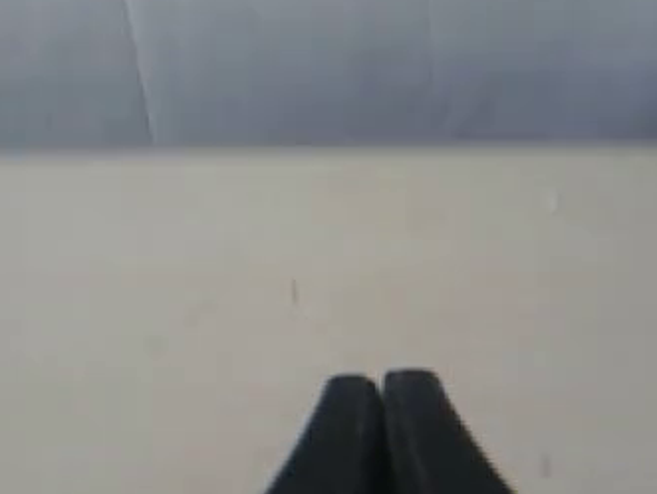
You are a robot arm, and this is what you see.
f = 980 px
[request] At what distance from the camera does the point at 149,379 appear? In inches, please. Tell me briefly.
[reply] Close to 18.9 inches.
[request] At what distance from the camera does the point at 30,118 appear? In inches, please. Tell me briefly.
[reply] Close to 32.9 inches.
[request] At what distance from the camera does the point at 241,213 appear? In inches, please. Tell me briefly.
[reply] Close to 24.6 inches.
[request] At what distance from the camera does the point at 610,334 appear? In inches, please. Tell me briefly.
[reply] Close to 19.2 inches.
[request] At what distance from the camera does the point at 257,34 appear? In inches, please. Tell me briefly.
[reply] Close to 30.0 inches.
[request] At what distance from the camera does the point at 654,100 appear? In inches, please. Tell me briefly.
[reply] Close to 29.0 inches.
